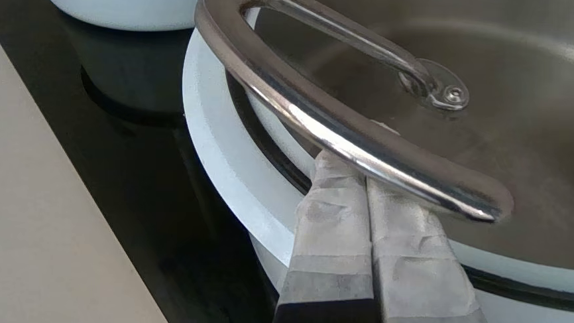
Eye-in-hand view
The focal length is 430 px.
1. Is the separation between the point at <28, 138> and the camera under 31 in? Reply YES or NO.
YES
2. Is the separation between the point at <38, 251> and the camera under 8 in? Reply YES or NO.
NO
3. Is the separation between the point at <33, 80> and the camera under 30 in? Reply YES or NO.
YES
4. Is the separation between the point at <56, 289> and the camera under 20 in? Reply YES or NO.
YES
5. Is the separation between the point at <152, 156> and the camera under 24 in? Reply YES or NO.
YES
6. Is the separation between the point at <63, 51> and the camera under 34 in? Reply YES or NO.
YES
